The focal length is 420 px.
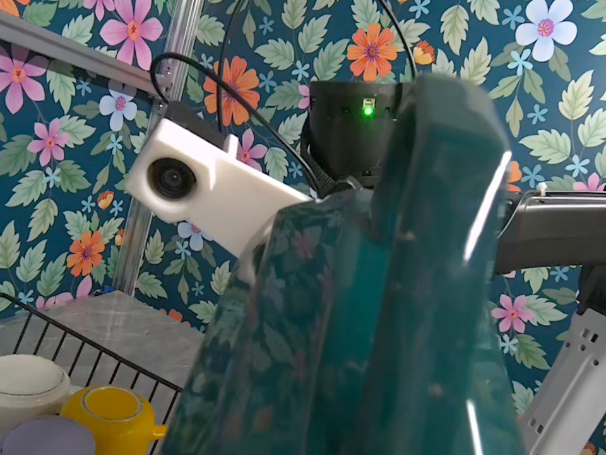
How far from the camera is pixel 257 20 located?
832mm

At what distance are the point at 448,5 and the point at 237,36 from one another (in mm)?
385

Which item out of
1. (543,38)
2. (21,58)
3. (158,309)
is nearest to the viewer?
(21,58)

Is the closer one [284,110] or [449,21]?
[449,21]

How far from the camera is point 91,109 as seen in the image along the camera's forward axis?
75.4cm

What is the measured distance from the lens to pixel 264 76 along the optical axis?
0.836m

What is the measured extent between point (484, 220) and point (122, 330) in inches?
31.44

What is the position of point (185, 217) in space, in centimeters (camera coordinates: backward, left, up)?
(-21.8, 5.8, 0.3)

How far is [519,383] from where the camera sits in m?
0.722

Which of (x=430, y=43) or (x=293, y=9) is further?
(x=293, y=9)

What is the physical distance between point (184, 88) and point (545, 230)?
2.482ft

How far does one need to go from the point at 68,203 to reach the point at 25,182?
0.297 feet

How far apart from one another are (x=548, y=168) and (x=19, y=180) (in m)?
0.835

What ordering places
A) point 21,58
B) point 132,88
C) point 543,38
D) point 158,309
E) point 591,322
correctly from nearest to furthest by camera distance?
1. point 591,322
2. point 21,58
3. point 543,38
4. point 132,88
5. point 158,309

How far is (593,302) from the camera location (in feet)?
1.275

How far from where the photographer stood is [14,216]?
68.5 cm

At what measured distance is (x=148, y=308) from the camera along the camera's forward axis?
87.3 centimetres

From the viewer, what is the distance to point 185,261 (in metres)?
0.919

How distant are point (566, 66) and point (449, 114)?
76.3cm

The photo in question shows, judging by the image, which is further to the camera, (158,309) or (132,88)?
(158,309)

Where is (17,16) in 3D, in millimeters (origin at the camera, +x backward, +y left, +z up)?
(-566, 344, 236)

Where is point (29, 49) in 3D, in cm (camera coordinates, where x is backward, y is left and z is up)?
(-62.8, 36.9, 22.2)

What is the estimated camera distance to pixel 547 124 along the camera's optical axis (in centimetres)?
68.9
